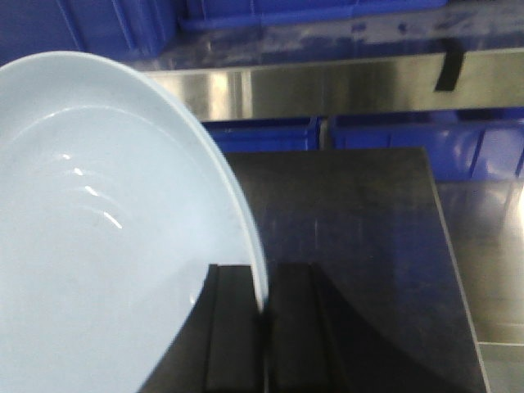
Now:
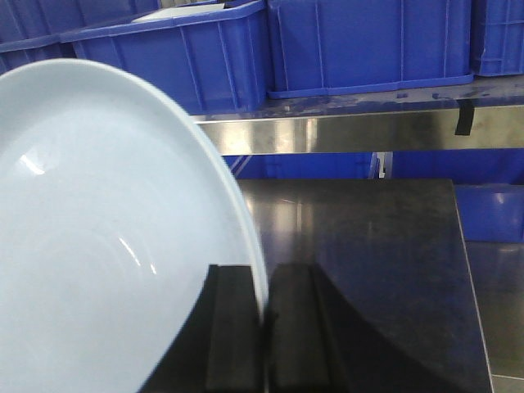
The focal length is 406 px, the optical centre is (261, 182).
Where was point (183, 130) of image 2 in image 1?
moved
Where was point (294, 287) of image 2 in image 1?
on the gripper
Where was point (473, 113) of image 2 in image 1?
[461, 61]
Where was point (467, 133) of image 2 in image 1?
[451, 89]
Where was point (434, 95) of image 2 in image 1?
[401, 26]
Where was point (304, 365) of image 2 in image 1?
on the gripper
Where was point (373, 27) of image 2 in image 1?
out of view
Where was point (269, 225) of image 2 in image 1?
hidden
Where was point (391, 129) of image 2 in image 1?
[351, 84]
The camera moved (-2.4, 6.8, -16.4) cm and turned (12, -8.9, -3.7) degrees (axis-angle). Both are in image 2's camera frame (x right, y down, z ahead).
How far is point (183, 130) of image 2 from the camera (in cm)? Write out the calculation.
In image 1: it moved, so can't triangulate
Depth by eye: about 13.8 cm
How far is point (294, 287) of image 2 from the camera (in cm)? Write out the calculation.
In image 1: it moves with the camera, so can't triangulate
Depth by eye: about 10.3 cm
